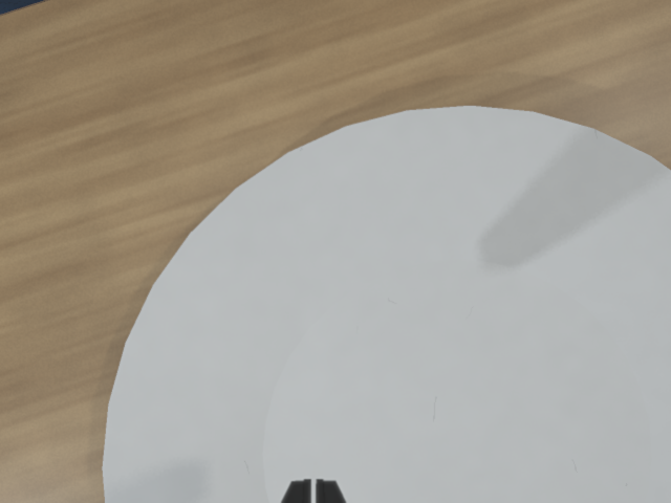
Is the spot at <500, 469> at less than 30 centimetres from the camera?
Yes.
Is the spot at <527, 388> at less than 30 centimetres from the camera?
Yes.
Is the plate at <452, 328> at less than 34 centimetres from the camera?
Yes.
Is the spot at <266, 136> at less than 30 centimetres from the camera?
Yes.
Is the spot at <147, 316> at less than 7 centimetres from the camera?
No.
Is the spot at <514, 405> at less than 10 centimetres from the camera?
No.
